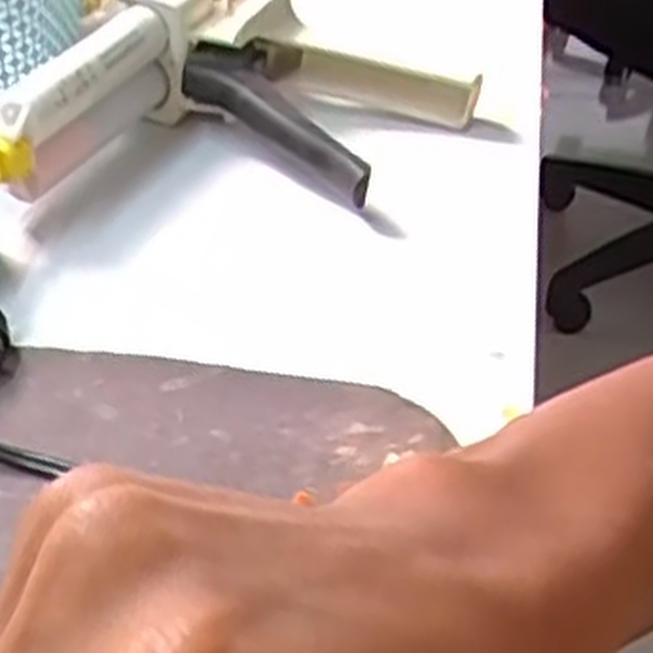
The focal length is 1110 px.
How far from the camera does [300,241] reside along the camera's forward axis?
1.534 feet

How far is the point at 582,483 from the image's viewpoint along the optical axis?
9.44 inches

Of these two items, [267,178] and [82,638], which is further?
[267,178]

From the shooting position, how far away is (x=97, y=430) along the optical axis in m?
0.33

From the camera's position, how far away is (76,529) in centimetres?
14.0

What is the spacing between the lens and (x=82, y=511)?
14.1 cm

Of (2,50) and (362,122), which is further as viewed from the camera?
(362,122)

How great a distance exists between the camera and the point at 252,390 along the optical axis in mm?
348

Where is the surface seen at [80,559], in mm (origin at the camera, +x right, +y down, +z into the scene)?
(-32, 30, 138)

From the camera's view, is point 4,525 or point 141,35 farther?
point 141,35

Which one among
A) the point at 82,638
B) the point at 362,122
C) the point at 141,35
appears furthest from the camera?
the point at 362,122

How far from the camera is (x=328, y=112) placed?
1.664ft

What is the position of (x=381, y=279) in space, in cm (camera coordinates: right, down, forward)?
(2.2, -1.9, 45.7)

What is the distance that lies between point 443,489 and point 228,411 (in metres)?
0.14

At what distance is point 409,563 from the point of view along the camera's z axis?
0.578ft

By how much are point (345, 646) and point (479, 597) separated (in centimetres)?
4.4

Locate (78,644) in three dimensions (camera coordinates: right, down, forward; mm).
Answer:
(-31, 40, 134)

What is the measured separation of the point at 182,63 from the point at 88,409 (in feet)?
0.62

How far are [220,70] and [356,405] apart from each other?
0.18m

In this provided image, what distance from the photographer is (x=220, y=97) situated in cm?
46.6

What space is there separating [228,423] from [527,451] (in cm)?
11.9

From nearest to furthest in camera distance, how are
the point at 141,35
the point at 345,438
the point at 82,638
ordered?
1. the point at 82,638
2. the point at 345,438
3. the point at 141,35

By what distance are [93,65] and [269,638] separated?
33.1 cm
